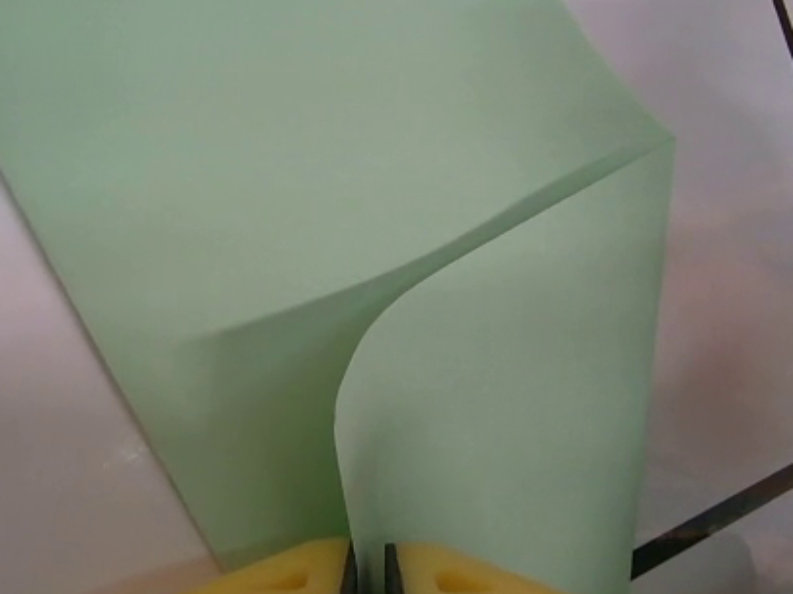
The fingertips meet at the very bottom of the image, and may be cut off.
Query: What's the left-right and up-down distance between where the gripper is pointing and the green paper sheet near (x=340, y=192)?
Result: 0.004 meters left, then 0.038 meters up
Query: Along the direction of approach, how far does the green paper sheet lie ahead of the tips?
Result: 0.033 meters
